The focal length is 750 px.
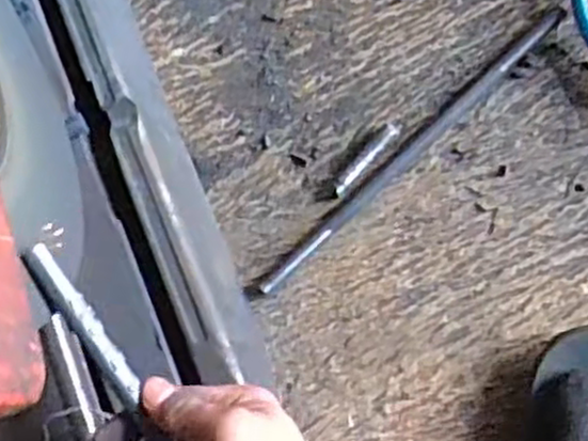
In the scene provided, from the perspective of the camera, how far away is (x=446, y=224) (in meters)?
0.542

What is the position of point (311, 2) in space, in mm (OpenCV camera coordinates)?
(13, -168, 585)

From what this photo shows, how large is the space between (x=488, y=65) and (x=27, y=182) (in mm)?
330

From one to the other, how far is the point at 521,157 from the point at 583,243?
0.250 ft

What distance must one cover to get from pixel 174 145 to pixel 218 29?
10.5 centimetres

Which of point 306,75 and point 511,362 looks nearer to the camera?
point 511,362

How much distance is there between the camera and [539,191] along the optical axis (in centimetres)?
53.2

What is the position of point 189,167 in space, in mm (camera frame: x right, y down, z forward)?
(-78, -40, 575)

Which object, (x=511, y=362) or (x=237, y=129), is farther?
(x=237, y=129)

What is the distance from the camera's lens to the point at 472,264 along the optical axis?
534 mm

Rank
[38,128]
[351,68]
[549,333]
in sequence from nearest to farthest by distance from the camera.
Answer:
[38,128] → [549,333] → [351,68]

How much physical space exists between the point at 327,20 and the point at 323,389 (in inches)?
10.93

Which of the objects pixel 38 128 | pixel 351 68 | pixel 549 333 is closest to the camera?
pixel 38 128

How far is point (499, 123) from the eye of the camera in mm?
544

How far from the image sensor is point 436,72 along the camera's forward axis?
55.9 cm

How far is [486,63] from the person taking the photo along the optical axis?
550mm

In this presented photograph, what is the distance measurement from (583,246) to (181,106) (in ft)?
1.047

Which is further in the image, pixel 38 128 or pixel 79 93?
pixel 79 93

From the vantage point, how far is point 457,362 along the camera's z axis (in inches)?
20.67

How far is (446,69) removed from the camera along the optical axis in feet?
1.829

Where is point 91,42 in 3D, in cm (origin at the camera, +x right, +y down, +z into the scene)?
(-14.0, -12.4, 53.9)

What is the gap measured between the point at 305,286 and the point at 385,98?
0.501ft

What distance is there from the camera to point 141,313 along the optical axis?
0.507m
